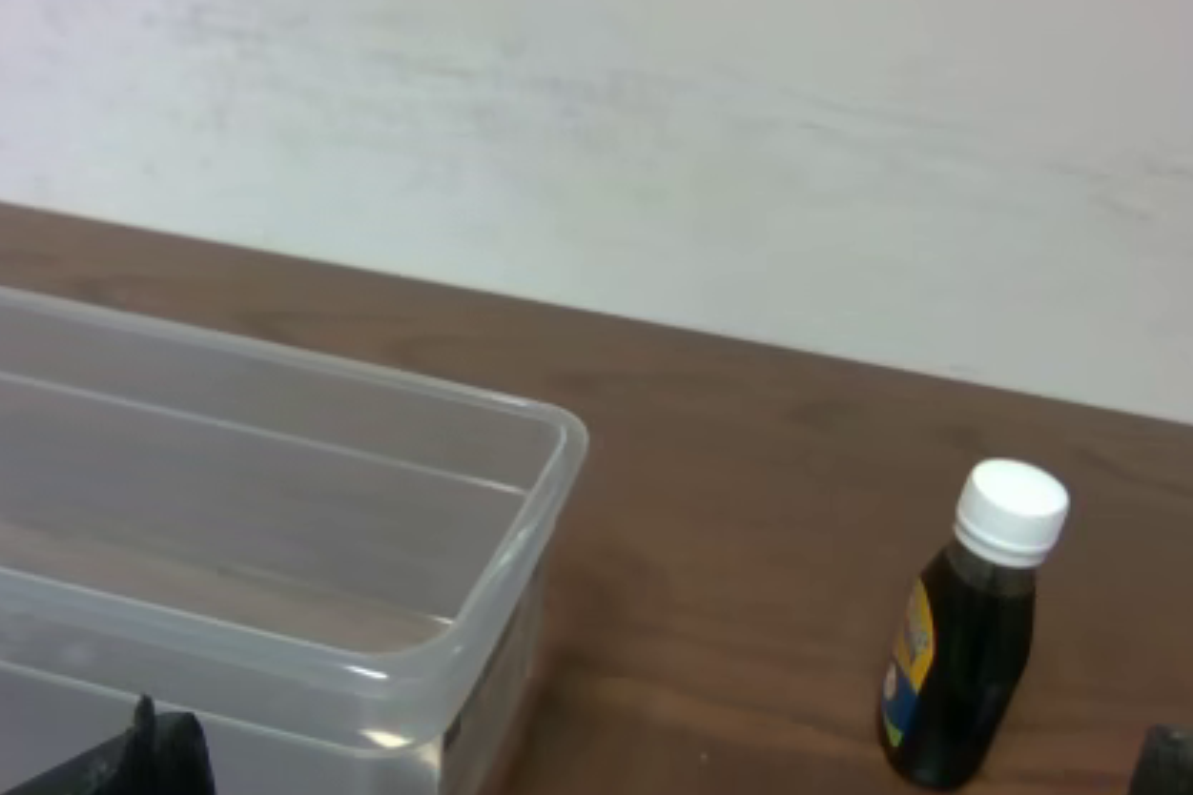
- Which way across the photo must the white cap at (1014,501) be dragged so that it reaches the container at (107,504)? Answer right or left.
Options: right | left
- left
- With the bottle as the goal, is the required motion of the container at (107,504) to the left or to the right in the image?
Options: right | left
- right
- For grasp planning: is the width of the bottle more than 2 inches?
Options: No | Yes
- No
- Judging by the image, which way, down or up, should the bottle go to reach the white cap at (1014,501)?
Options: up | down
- up
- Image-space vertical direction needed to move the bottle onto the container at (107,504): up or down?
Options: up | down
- up
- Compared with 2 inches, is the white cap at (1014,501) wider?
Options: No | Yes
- No
